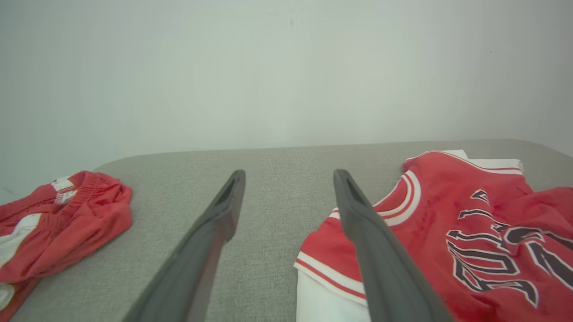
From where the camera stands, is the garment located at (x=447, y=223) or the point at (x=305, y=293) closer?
The point at (x=305, y=293) is the nearer one.
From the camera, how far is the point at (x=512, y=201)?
Roughly 25.8 centimetres from the viewpoint.
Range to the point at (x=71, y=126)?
The depth is 52.9 centimetres.
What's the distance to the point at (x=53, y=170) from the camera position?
It's about 57.4 centimetres away.
